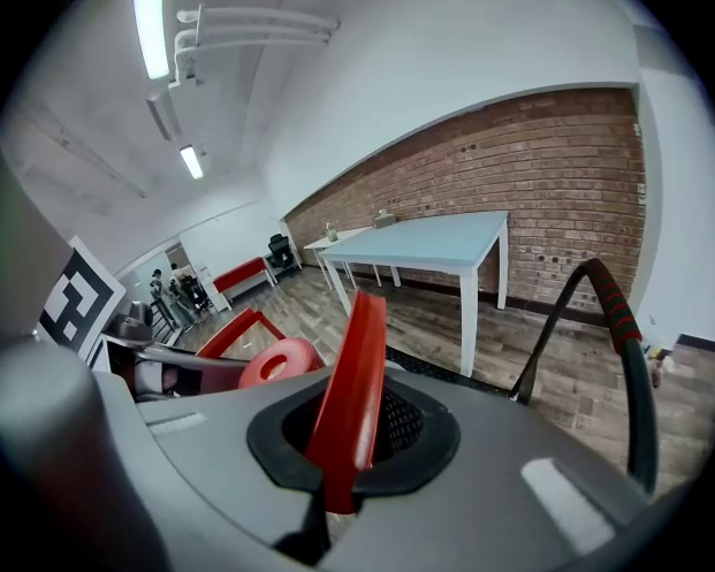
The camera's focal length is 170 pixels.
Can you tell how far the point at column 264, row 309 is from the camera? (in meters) 2.693 m
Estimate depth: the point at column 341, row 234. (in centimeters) 209.3 cm
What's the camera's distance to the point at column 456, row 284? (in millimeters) 1412 mm
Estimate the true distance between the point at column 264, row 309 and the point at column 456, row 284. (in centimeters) 278.7 cm
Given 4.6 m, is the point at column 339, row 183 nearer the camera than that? yes
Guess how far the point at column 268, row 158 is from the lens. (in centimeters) 274.2 cm
